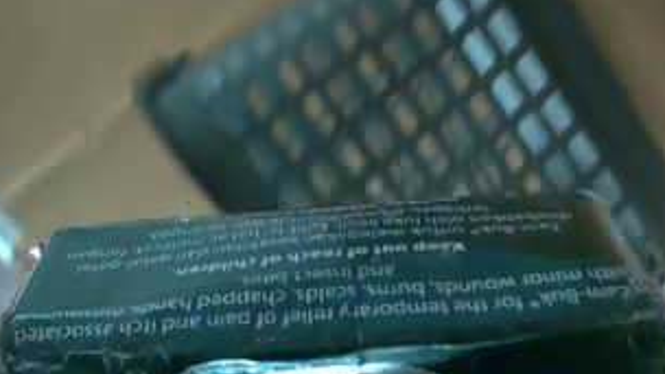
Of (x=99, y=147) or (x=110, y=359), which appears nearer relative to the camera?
(x=110, y=359)

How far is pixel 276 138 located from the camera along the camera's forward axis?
474 mm

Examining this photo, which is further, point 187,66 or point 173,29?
point 173,29

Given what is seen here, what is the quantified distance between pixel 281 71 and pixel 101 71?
1.640 ft

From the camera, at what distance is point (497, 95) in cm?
50.0

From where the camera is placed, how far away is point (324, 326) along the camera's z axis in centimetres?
6.5

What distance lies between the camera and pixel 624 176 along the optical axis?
53.3 centimetres

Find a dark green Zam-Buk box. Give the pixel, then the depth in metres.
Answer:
(331, 331), 0.064 metres

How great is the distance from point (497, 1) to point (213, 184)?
229 millimetres

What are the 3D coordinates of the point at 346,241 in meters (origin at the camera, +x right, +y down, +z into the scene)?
(0.002, 0.006, 0.076)

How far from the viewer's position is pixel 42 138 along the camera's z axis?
91.5cm

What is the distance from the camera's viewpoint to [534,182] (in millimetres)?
518

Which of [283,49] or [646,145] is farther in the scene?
[646,145]

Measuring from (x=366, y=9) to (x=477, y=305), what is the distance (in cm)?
43.4

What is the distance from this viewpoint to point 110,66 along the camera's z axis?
0.896m

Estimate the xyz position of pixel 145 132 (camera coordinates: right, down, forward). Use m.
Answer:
(-0.240, -0.070, 0.913)

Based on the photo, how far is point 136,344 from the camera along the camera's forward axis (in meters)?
0.064

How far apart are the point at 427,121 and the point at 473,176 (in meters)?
0.053
